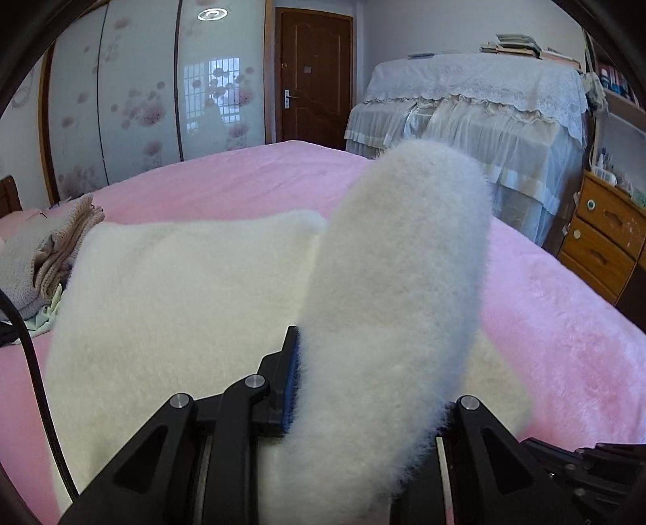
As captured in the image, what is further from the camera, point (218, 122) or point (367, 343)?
point (218, 122)

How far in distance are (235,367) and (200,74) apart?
2.046 meters

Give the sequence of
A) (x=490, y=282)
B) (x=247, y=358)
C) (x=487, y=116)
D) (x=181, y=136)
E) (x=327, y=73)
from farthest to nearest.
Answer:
(x=327, y=73) > (x=181, y=136) > (x=487, y=116) > (x=490, y=282) > (x=247, y=358)

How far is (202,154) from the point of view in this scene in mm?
1600

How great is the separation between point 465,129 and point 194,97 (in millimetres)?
1759

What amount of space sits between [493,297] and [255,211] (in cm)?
33.7

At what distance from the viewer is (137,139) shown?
128.6 centimetres

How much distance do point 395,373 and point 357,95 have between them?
2946 mm

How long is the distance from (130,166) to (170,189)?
1451mm

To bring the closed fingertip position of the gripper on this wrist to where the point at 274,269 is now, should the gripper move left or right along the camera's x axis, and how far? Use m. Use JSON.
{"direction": "left", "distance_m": 0.032}

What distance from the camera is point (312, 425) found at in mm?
64

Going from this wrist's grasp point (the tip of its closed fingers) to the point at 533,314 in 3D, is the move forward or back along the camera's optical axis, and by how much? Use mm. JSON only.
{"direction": "forward", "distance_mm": 41}

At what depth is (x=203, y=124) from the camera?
4.817 feet

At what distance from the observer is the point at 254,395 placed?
2.68 inches

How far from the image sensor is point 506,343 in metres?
0.152

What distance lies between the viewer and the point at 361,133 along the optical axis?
146.4 centimetres

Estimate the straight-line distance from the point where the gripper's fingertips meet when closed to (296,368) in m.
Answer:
0.045

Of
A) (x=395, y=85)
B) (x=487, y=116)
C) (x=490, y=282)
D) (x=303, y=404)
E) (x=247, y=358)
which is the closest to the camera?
(x=303, y=404)

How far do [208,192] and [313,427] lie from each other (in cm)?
55.2

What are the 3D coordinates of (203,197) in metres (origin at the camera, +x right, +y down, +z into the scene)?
(-0.247, -0.159, 0.464)

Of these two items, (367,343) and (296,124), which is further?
(296,124)

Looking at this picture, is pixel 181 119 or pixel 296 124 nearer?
pixel 181 119

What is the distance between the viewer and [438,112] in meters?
0.886

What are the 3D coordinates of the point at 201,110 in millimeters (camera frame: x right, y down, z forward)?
(-887, -1204, 1401)

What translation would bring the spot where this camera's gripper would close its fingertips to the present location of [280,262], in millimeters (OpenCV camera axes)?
(-28, -43, 44)

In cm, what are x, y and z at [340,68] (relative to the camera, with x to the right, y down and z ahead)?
(20.5, -221.4, 202.2)

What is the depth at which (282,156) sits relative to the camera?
2.633 ft
